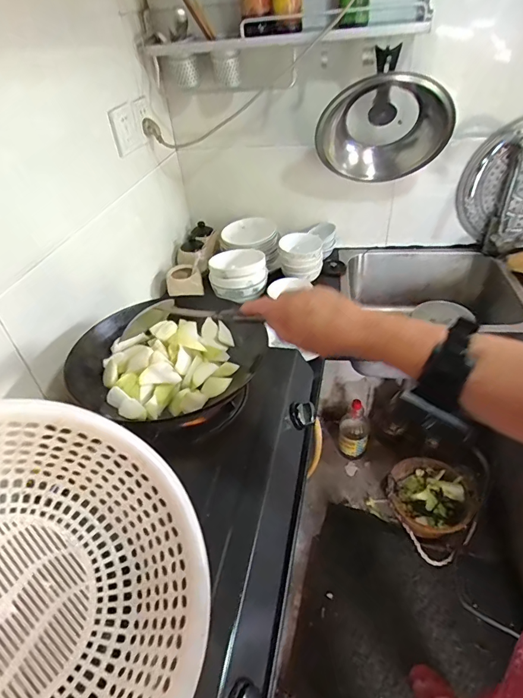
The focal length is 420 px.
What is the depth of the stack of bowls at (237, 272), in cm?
109.5
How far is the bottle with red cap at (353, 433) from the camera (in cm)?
165.2
